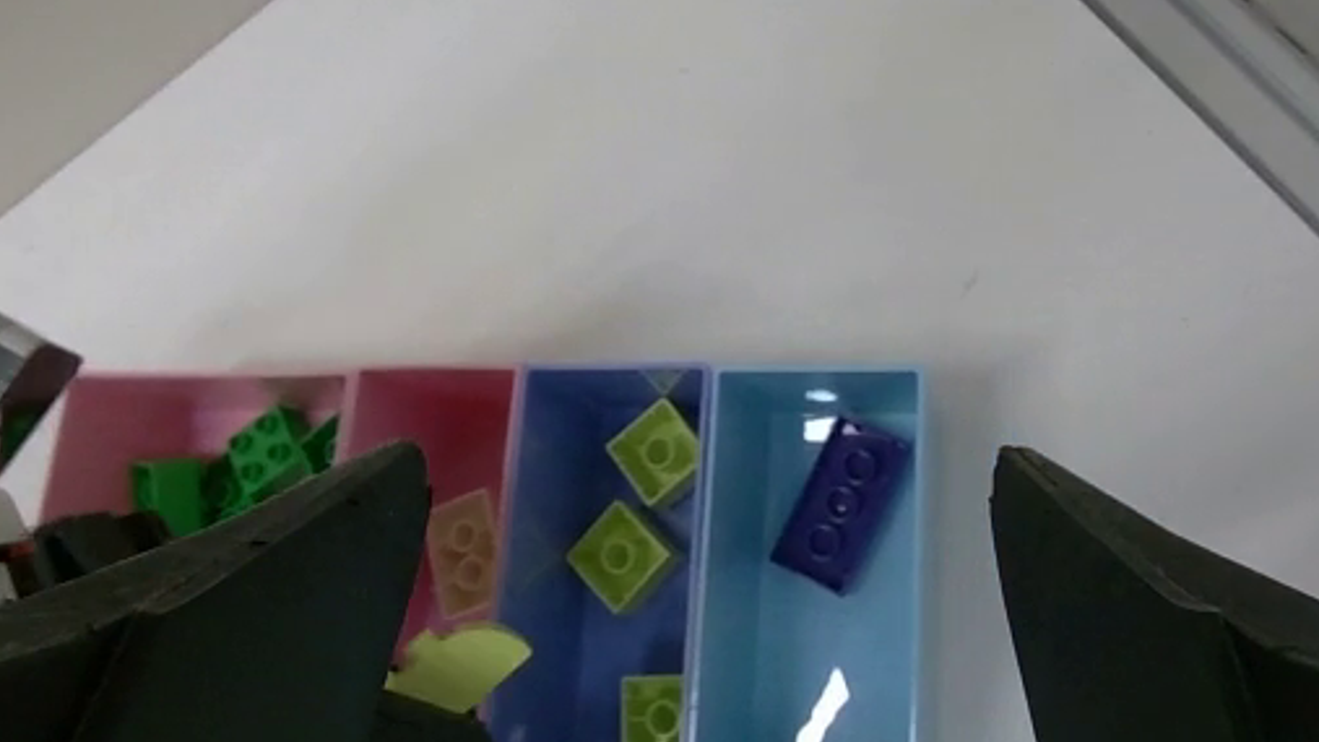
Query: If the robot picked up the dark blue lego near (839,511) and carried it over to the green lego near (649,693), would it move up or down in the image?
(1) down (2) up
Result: (1)
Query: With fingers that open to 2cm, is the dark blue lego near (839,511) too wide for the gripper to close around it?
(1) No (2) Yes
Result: (2)
